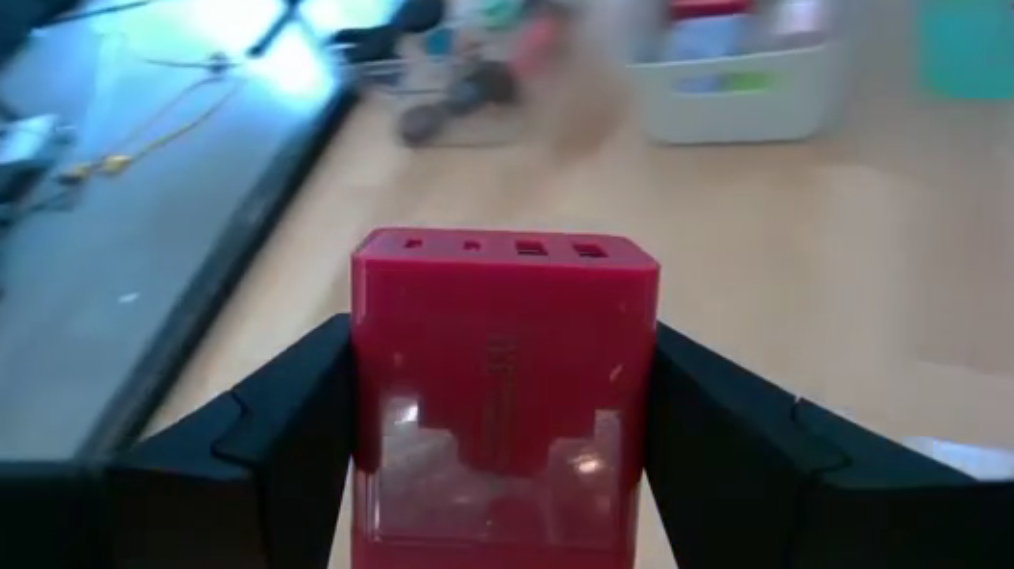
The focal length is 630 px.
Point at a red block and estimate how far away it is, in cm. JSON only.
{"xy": [505, 316], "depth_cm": 9.0}
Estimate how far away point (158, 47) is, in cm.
350.2
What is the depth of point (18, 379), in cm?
208.5
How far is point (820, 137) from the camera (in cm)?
41.4
